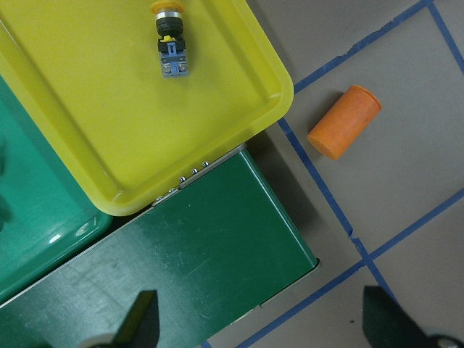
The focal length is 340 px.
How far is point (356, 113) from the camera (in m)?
0.38
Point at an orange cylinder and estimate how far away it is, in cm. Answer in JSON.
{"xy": [357, 108], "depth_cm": 38.4}
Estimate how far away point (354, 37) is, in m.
0.42
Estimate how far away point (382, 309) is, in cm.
12.6
